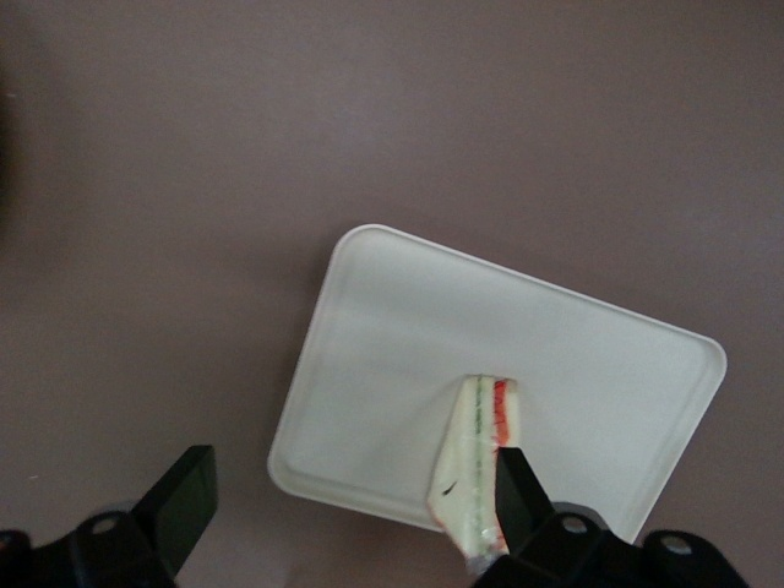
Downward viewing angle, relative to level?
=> 76°
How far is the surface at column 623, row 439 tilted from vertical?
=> 90°
